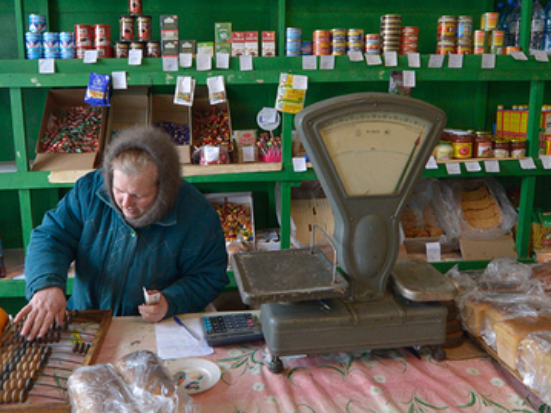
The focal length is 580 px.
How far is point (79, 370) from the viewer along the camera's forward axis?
115 cm

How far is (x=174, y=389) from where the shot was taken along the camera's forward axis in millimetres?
1112

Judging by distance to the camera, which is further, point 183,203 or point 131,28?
point 131,28

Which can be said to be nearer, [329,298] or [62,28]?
[329,298]

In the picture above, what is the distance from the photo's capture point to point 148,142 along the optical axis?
1.78 meters

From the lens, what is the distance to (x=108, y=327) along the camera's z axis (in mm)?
1550

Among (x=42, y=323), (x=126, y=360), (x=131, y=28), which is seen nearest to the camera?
(x=126, y=360)

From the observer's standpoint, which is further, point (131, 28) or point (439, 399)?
point (131, 28)

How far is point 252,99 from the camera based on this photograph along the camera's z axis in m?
3.20

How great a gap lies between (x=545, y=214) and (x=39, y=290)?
2604 millimetres

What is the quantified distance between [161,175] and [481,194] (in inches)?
80.6

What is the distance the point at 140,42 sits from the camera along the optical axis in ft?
8.77

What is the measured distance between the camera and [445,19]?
2.82 m

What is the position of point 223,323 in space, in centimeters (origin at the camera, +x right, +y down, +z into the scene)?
(-14, 31, 153)

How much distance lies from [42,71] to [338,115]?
1.79m

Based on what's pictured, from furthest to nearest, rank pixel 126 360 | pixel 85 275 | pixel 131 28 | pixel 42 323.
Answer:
1. pixel 131 28
2. pixel 85 275
3. pixel 42 323
4. pixel 126 360

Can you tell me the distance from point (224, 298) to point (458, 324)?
1.69m

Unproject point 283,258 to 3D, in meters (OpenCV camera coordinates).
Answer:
(0.02, 0.13, 1.42)

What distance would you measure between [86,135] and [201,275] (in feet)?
4.25

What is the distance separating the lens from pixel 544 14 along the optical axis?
297 cm

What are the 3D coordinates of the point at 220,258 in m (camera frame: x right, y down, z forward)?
(-0.19, 0.18, 2.00)

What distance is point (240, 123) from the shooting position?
3.24 metres

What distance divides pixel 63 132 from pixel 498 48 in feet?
7.12
